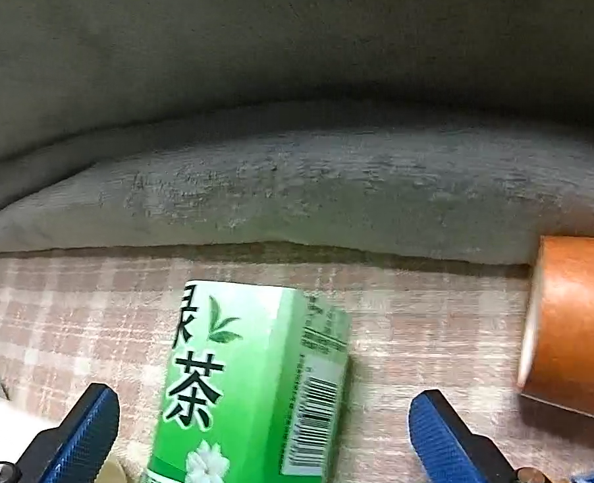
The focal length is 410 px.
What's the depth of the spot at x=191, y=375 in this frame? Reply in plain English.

Looks like 0.101 metres.

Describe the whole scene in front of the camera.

A boxy item with printed packaging stands on a plaid fabric surface, between the two blue and black fingers of a gripper. An orange-brown rounded object is at the right edge, and a large dark grey cushioned shape fills the background. Part of something pale is visible in the lower left corner.

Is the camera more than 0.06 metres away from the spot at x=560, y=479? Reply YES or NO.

YES

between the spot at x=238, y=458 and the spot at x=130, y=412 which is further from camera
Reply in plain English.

The more distant is the spot at x=130, y=412.

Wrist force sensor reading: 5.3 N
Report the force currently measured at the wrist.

The wrist force sensor reads 5.3 N.

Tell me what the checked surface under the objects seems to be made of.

It seems to be made of woven fabric.

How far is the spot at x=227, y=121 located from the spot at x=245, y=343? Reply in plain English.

Estimated: 0.086 metres.

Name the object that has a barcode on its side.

A green tea drink carton

